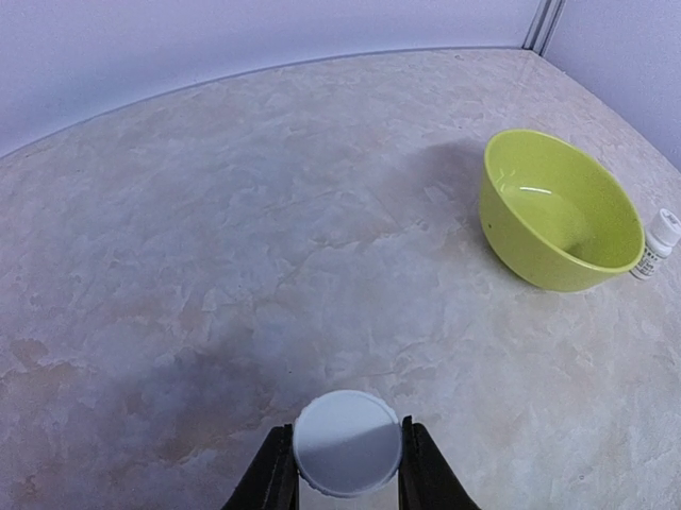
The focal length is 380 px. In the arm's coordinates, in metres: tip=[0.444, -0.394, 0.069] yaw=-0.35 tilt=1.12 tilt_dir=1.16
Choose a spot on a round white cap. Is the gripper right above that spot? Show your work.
Round white cap: pixel (348, 432)
Spot straight below the gripper: (346, 441)
Gap right in the image ≈ 0.000 m
Gap up in the image ≈ 0.001 m
Image right, in the arm's axes = (cos(yaw), sin(yaw)) = (cos(-0.35), sin(-0.35)) = (0.939, -0.343)
Image up, in the arm's axes = (-sin(yaw), cos(yaw)) = (0.343, 0.939)
Move = gap right × image right + gap up × image up = 0.000 × (0.939, -0.343) + 0.001 × (0.343, 0.939) = (0.000, 0.001) m
Goal = tip + move = (0.444, -0.394) + (0.000, 0.001) = (0.444, -0.393) m
Length of the move = √(0.000² + 0.001²) = 0.001 m
Lined up (within 0.02 m)? 0.001 < 0.02, so yes
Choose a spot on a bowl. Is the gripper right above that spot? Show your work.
Bowl: pixel (561, 223)
Spot straight below the gripper: (346, 441)
Gap right in the image ≈ 0.157 m
Gap up in the image ≈ 0.137 m
Image right, in the arm's axes = (cos(yaw), sin(yaw)) = (cos(-0.35), sin(-0.35)) = (0.939, -0.343)
Image up, in the arm's axes = (-sin(yaw), cos(yaw)) = (0.343, 0.939)
Move = gap right × image right + gap up × image up = 0.157 × (0.939, -0.343) + 0.137 × (0.343, 0.939) = (0.194, 0.075) m
Goal = tip + move = (0.444, -0.394) + (0.194, 0.075) = (0.638, -0.319) m
Length of the move = √(0.194² + 0.075²) = 0.208 m
Lined up (within 0.02 m)? 0.208 ≥ 0.02, so no
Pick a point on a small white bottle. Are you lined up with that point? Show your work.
Small white bottle: pixel (663, 233)
Spot straight below the gripper: (346, 441)
Gap right in the image ≈ 0.226 m
Gap up in the image ≈ 0.110 m
Image right, in the arm's axes = (cos(yaw), sin(yaw)) = (cos(-0.35), sin(-0.35)) = (0.939, -0.343)
Image up, in the arm's axes = (-sin(yaw), cos(yaw)) = (0.343, 0.939)
Move = gap right × image right + gap up × image up = 0.226 × (0.939, -0.343) + 0.110 × (0.343, 0.939) = (0.250, 0.026) m
Goal = tip + move = (0.444, -0.394) + (0.250, 0.026) = (0.694, -0.368) m
Length of the move = √(0.250² + 0.026²) = 0.251 m
Lined up (within 0.02 m)? 0.251 ≥ 0.02, so no
